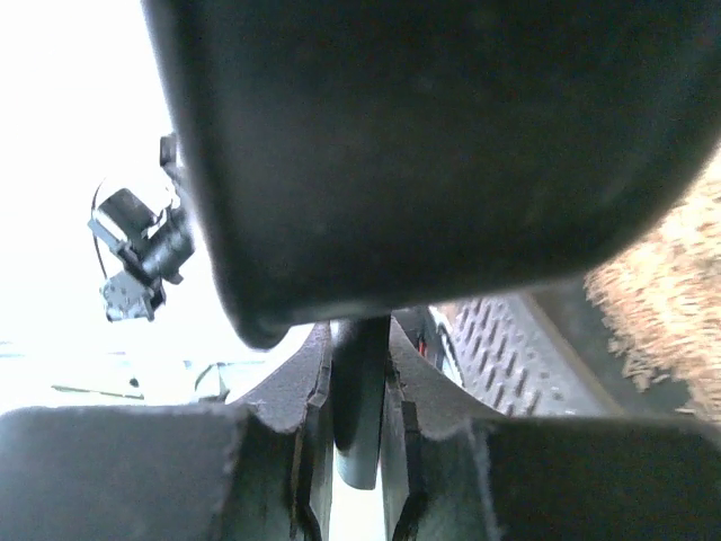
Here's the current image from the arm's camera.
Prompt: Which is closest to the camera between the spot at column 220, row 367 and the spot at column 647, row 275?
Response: The spot at column 647, row 275 is the nearer one.

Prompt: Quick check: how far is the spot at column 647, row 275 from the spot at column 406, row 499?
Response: I get 156 mm.

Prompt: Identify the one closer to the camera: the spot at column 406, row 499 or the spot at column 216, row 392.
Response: The spot at column 406, row 499, I think.

